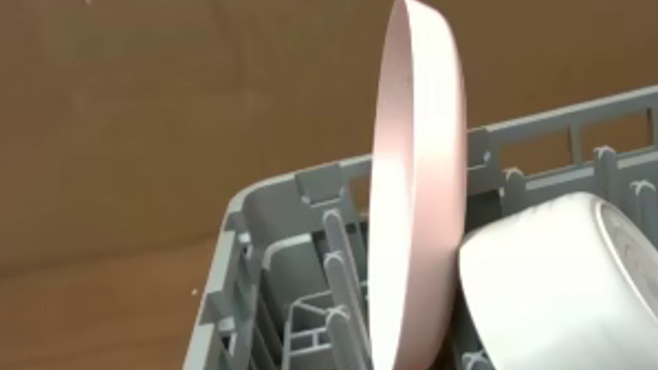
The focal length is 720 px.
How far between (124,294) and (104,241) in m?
0.093

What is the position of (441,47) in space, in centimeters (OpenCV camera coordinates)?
(4.6, -5.5, 28.9)

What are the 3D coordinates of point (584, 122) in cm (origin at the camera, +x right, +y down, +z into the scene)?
(15.9, -3.9, 43.7)

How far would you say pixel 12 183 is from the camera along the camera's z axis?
66.4cm

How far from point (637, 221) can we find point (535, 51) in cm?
17.7

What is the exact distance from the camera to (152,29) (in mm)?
594

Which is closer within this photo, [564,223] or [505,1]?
[564,223]

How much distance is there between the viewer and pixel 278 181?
45.6cm

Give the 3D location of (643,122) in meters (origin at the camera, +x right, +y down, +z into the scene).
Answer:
(0.209, -0.042, 0.465)

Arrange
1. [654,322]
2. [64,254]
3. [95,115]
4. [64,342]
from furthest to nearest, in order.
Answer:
[64,254] > [95,115] > [64,342] > [654,322]

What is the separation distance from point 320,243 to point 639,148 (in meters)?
0.221

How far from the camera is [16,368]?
529mm

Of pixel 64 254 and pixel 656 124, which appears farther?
pixel 64 254

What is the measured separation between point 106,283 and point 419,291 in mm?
431

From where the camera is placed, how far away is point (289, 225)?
46.2cm

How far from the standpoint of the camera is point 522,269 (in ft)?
0.766

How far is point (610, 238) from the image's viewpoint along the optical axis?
23.9 centimetres

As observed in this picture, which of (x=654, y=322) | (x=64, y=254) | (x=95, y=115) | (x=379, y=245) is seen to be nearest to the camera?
(x=654, y=322)

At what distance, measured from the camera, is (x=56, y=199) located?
0.665 metres

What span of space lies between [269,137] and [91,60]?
15.9 cm

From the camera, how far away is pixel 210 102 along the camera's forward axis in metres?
0.612

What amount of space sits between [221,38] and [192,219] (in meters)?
0.168

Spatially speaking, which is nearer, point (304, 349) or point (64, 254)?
point (304, 349)
